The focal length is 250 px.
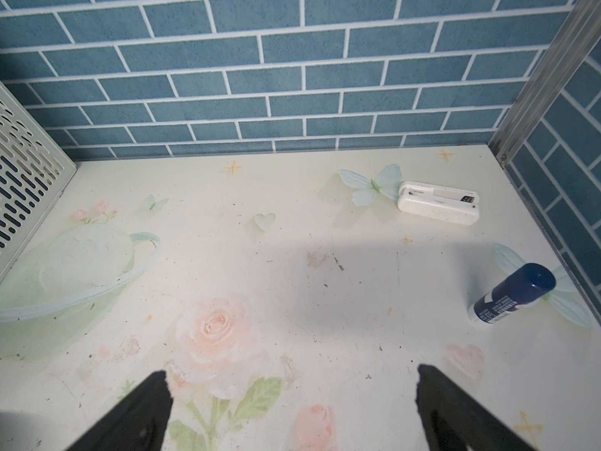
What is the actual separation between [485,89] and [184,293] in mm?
555

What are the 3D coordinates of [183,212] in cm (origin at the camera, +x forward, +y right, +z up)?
(41.2, -19.6, 1.9)

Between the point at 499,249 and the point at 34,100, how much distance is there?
2.585 ft

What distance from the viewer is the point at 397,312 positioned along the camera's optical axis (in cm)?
31.2

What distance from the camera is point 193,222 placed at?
39.9 cm

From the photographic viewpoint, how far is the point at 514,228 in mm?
380

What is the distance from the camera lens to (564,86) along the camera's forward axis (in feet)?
1.34

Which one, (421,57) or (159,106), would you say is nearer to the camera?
(421,57)

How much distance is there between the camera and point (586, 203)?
0.38m

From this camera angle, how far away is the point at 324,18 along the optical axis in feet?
1.20

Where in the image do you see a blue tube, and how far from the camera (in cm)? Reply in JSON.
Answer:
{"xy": [511, 295], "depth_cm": 24.9}

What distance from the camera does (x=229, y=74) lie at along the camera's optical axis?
0.41 meters

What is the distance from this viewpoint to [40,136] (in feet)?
1.34

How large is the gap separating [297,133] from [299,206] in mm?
161

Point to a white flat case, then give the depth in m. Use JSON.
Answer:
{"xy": [437, 203], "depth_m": 0.373}

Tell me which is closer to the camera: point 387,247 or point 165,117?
point 387,247

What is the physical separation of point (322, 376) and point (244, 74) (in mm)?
424

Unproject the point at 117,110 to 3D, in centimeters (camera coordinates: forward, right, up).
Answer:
(45.4, -33.8, 19.6)

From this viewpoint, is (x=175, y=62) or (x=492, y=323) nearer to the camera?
(x=492, y=323)
